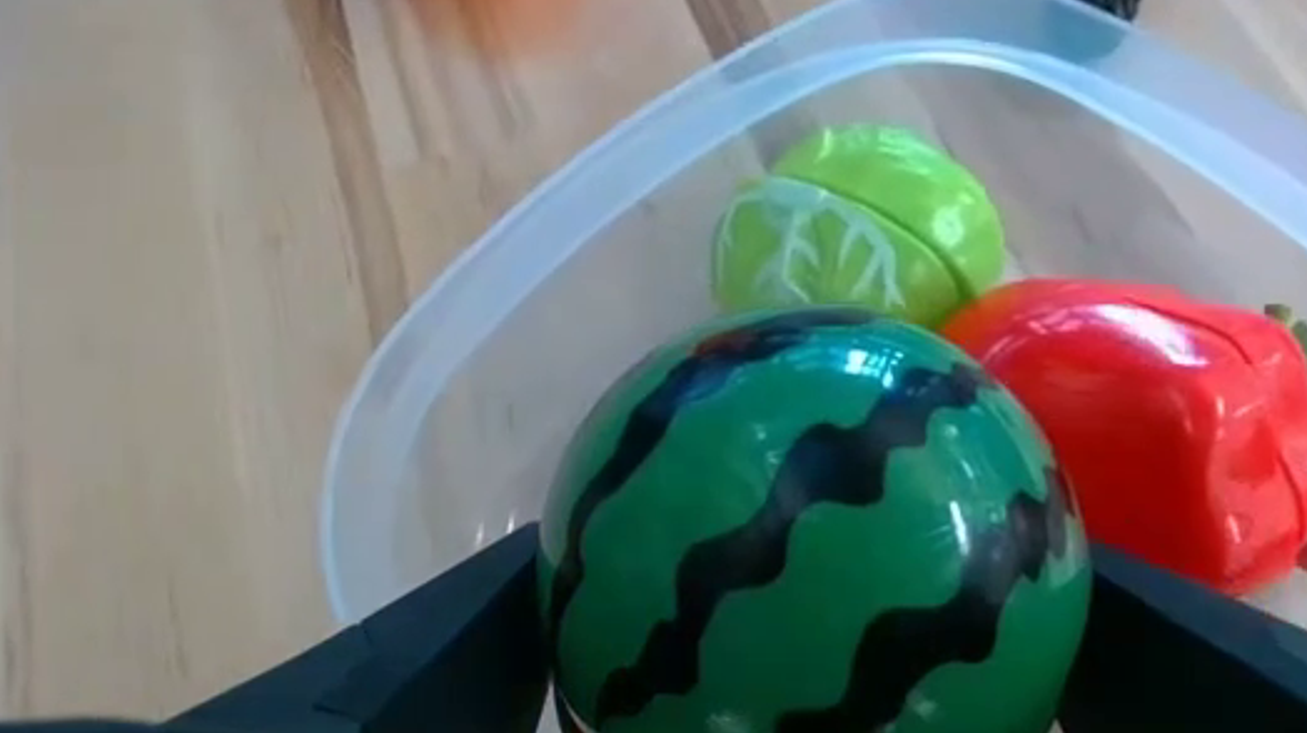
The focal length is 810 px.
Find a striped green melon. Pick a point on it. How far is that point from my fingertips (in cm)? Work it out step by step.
Where the fingertips would meet: pixel (802, 555), depth ≈ 10.9 cm
Striped green melon: pixel (814, 554), depth ≈ 6.7 cm
Ahead = object depth - fingertip depth = 6.7 - 10.9 = -4.2 cm
Right of the fingertips ≈ -0.3 cm
Down from the fingertips ≈ -0.7 cm
Total distance = sqrt(ahead^2 + right^2 + down^2) = sqrt((-4.2)^2 + (-0.3)^2 + (-0.7)^2) = 4.3 cm
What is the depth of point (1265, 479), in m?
0.10
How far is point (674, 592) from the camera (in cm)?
6.9
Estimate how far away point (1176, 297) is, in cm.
11.5
